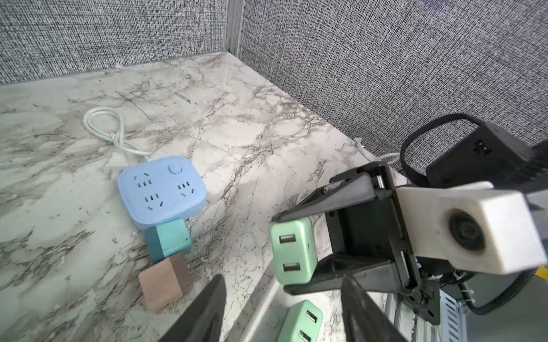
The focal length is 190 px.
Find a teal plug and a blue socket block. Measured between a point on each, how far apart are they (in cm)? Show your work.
Teal plug: at (292, 235), depth: about 13.7 cm
Blue socket block: at (168, 236), depth: about 24.1 cm
Difference in the image plane: about 15.4 cm
Depth difference = 24.1 - 13.7 = 10.4 cm
Total distance = sqrt(difference in the image plane^2 + depth difference^2) = sqrt(15.4^2 + 10.4^2) = 18.6 cm
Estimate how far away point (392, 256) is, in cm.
14.8
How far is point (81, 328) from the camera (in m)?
0.191
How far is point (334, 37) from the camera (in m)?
0.538
